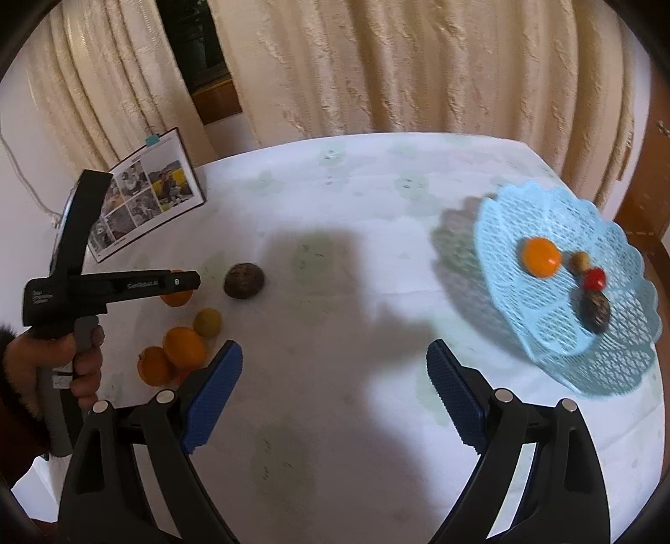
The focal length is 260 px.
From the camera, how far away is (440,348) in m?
0.098

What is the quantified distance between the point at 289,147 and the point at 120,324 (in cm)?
38.2

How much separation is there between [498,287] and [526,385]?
82mm

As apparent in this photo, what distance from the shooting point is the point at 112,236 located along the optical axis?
1.164 ft

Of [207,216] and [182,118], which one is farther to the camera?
[182,118]

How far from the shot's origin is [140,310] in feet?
0.847

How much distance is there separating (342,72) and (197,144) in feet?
1.445

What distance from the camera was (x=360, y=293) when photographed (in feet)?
0.720

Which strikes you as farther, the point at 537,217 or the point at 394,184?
the point at 394,184

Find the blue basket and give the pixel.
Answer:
[524,335]

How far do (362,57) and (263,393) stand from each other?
0.691 meters

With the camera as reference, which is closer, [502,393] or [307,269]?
[502,393]

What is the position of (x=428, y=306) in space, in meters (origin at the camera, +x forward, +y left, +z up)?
(0.199, -0.078, -0.026)

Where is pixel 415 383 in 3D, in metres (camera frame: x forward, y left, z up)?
(0.164, -0.059, -0.077)

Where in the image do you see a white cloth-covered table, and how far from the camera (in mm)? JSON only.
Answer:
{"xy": [356, 293], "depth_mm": 220}

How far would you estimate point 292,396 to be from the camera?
0.570 ft

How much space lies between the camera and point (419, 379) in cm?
16.5

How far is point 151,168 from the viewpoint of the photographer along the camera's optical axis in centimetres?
32.4

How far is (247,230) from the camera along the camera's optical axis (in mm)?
306
